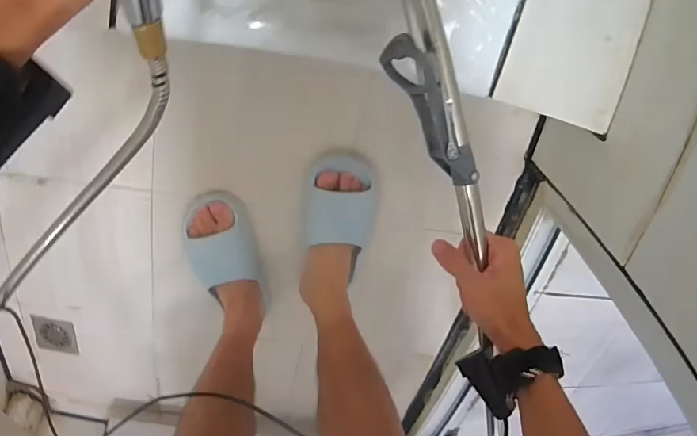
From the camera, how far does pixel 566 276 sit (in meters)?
0.88

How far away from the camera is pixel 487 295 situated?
422 mm

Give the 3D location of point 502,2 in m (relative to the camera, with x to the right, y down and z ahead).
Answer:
(0.173, -0.238, 0.483)

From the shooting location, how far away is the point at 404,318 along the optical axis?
2.878 feet

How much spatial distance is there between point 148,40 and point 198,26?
0.20 meters

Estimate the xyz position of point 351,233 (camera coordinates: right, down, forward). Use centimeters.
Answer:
(0.5, 2.4, 74.5)

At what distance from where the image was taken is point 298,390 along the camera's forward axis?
0.95 meters

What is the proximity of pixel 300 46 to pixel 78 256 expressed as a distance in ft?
1.82

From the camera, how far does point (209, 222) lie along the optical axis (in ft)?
2.33

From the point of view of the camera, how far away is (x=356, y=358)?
2.047ft

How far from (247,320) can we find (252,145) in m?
0.26

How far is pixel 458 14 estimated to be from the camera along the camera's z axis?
51.0 centimetres

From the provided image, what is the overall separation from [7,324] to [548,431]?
0.98 meters

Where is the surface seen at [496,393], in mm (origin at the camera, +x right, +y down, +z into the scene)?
(144, 166, 429)

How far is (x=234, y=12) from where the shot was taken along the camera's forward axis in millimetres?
454

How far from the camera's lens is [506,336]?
40.9cm
